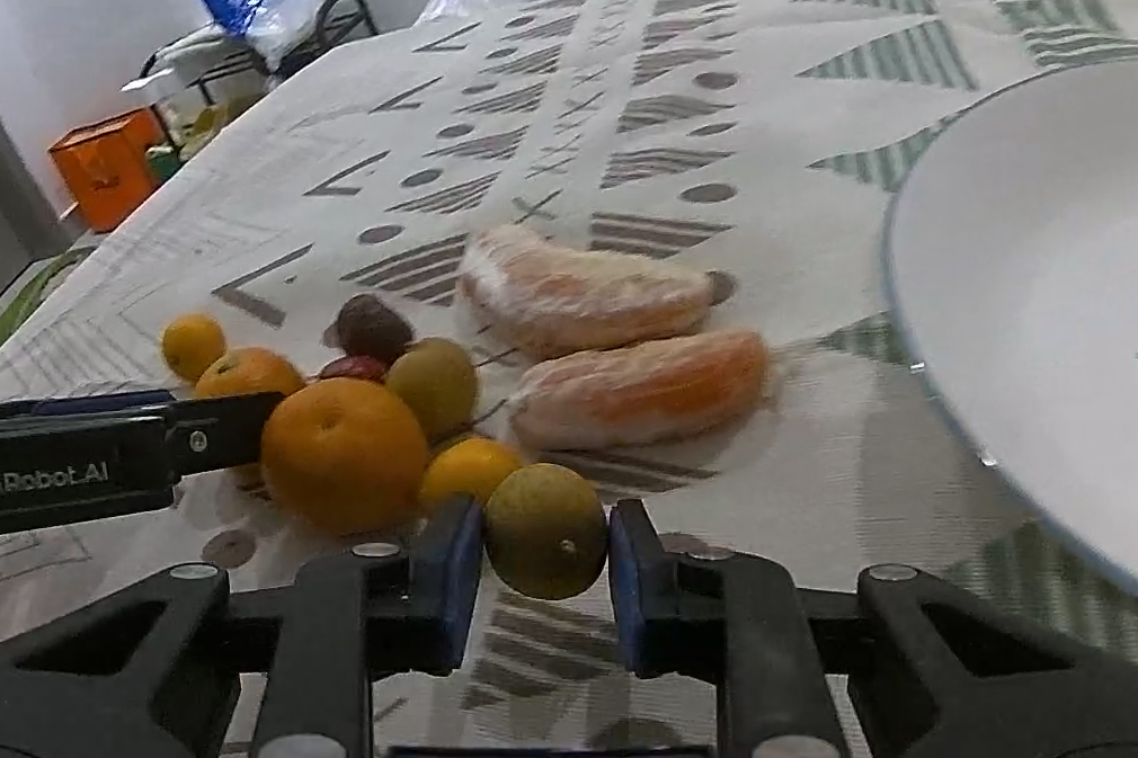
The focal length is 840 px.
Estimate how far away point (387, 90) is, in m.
0.472
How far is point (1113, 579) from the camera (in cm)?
10.7
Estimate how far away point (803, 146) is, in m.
0.289
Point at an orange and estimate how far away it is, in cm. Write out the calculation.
Position in the image: (343, 456)
Endpoints: (261, 456), (427, 456)
Apparent size = 427 − 261 = 166 px
Physical size ≈ 4.3 cm
Distance = focal length × physical size / apparent size = 840 × 4.3 / 166 = 21.8 cm
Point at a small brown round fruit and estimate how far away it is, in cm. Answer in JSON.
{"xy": [367, 329], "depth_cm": 25.4}
